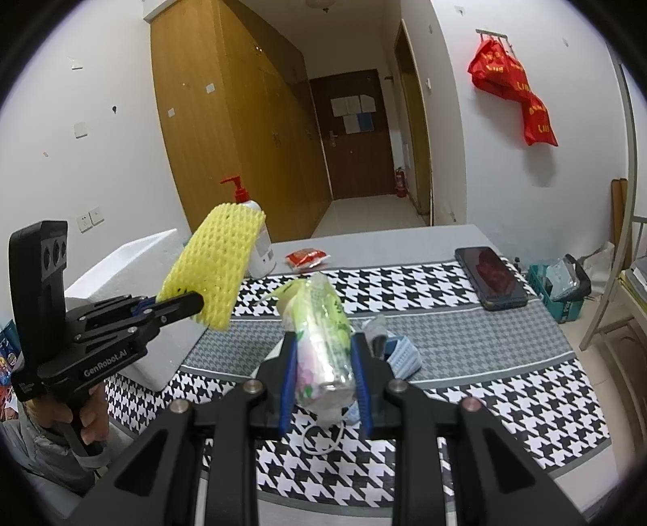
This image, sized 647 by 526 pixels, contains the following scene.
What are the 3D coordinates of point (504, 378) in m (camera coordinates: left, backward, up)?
(-0.184, -0.187, -0.105)

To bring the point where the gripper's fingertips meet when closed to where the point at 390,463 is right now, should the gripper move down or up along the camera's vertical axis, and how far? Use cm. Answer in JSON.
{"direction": "down", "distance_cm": 11.8}

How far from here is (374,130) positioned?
320.7 centimetres

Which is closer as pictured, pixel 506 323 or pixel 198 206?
pixel 506 323

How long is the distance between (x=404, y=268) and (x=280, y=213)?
1.68 meters

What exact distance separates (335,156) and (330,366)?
391.3 centimetres

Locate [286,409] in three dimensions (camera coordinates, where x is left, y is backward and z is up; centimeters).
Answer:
(1.3, -8.0, -4.8)

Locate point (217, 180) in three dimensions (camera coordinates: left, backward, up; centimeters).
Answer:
(69.7, -143.6, 62.0)

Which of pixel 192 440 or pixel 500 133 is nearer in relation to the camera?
pixel 192 440

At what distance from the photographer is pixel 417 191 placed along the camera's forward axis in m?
2.60

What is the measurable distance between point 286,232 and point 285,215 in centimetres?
14.6

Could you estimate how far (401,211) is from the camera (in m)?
2.90

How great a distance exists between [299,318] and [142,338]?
0.10 metres

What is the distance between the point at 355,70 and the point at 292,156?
2.06 m

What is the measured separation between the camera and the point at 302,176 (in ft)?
8.30

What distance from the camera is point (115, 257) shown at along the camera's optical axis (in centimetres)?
32.2

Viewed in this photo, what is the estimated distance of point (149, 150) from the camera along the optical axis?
1200 mm

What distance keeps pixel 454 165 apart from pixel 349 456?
1510 mm

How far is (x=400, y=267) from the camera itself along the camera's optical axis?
0.41 meters

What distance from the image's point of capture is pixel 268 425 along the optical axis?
0.221ft

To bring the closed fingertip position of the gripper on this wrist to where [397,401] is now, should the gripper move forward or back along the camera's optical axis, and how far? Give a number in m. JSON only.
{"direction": "back", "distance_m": 0.057}

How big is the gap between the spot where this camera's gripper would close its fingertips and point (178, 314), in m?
0.12

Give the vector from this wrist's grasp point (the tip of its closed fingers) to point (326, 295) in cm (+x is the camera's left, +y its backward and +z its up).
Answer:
(0.0, -0.9, 2.5)

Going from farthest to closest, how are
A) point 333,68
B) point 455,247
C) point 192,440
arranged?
point 333,68, point 455,247, point 192,440

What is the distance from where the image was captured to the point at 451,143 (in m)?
1.15

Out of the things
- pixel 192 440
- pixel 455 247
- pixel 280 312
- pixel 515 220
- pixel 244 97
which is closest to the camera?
pixel 192 440
